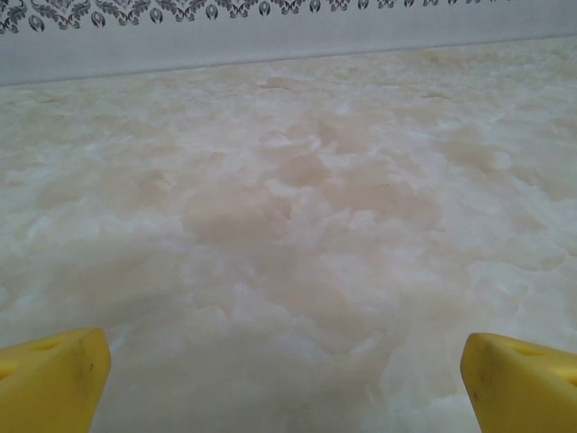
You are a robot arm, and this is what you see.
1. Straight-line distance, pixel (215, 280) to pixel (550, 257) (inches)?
7.7 inches
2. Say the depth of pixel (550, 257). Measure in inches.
8.1 inches
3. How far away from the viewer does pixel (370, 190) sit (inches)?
9.8 inches
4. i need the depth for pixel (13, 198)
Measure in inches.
9.6 inches
